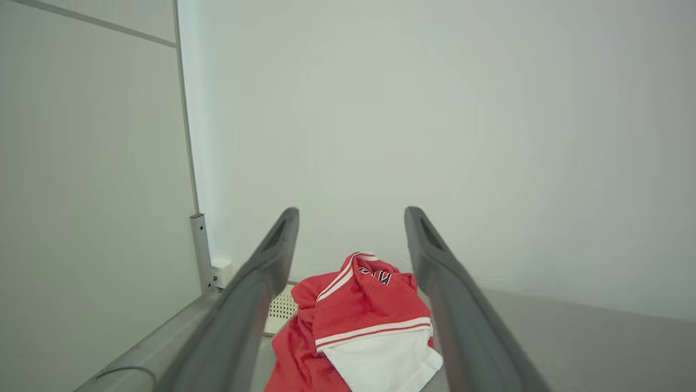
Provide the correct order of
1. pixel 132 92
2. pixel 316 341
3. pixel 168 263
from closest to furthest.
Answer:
pixel 316 341 → pixel 132 92 → pixel 168 263

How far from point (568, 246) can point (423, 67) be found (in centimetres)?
51.8

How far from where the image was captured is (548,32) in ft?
1.734

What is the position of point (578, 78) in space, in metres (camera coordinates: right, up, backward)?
(0.473, 0.219, -0.521)

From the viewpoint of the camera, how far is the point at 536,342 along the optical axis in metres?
0.364

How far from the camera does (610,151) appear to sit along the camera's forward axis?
1.696 ft

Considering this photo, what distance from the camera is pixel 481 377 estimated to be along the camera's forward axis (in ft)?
0.174

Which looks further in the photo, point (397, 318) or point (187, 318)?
point (187, 318)

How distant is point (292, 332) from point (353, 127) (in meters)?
0.502

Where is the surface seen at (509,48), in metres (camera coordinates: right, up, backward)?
(0.350, 0.295, -0.557)

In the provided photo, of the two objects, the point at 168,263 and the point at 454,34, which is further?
the point at 168,263

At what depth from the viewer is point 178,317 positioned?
0.857 metres

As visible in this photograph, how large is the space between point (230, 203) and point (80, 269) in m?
0.411

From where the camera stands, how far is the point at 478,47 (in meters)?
0.578

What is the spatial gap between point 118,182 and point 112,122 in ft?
0.470

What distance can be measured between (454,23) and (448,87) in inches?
5.49

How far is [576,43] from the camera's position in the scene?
51.4 cm

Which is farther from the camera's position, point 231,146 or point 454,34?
point 231,146

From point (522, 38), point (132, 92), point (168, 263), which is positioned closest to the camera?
point (522, 38)

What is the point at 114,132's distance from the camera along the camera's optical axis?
617 millimetres

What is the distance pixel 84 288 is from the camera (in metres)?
0.578

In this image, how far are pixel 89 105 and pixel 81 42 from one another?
0.430 ft

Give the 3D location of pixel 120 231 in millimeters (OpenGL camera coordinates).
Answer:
(-565, -113, -651)
